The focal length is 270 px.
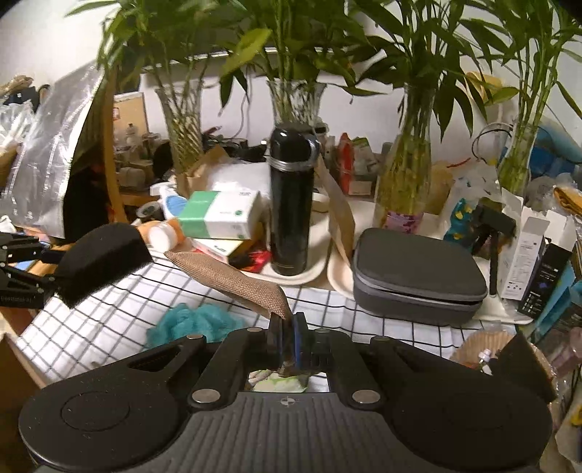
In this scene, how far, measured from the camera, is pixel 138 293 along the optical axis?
419 millimetres

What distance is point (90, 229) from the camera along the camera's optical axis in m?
0.616

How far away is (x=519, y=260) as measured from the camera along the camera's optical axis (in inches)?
13.23

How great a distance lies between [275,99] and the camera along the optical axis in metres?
0.417

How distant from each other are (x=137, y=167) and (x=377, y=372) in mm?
1093

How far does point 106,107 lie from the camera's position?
57.2 cm

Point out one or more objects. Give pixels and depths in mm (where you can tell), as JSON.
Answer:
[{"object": "grey zip case", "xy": [418, 272], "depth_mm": 351}, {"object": "tan fabric drawstring pouch", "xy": [233, 284]}, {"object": "tall black flask", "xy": [291, 203], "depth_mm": 377}, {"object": "pouf", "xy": [196, 324], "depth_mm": 271}]

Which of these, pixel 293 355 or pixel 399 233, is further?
pixel 399 233

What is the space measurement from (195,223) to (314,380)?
0.316 metres

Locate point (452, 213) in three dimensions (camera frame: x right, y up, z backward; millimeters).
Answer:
(313, 76, -447)

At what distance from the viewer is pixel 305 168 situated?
13.31 inches

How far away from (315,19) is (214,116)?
31.80 inches

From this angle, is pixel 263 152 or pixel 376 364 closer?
pixel 376 364

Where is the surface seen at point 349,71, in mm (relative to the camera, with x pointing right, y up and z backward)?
(89, 263, -324)

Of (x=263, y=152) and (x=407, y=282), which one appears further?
(x=263, y=152)

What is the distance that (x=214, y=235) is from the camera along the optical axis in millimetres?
465

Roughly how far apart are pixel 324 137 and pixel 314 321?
2.072 feet

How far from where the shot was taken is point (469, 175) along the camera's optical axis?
477 millimetres
